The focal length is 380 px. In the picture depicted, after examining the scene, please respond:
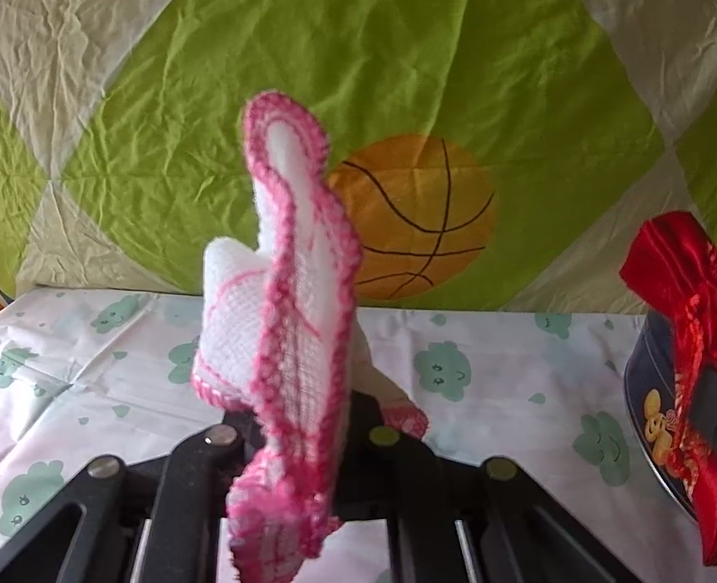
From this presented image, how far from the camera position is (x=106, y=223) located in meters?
0.288

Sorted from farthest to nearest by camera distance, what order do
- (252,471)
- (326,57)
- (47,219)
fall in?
1. (47,219)
2. (326,57)
3. (252,471)

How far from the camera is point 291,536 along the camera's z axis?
5.9 cm

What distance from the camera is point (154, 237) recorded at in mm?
293

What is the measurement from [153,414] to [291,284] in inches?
8.28

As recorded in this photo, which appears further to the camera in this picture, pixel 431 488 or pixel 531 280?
pixel 531 280

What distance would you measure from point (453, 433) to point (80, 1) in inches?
17.07

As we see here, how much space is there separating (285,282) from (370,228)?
8.55 inches

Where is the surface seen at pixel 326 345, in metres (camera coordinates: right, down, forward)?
(-0.006, 0.010, 0.070)

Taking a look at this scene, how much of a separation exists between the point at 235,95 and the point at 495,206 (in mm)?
207

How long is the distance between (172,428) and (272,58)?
0.831 feet

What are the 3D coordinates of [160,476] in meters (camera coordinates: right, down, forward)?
(-0.043, 0.043, 0.070)

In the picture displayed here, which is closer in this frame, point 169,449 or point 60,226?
point 169,449

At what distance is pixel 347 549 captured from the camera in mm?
150

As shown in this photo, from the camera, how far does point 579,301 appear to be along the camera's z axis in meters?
0.336

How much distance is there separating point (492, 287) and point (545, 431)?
14.8 cm

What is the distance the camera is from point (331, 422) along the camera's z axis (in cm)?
6.8

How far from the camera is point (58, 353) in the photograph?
0.258m

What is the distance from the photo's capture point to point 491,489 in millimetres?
68

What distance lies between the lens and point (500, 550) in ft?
0.178

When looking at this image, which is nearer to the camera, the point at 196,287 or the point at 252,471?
the point at 252,471

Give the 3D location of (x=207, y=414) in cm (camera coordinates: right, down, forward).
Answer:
(-9.6, 8.2, 22.6)

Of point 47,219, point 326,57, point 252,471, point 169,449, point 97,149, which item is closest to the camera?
point 252,471
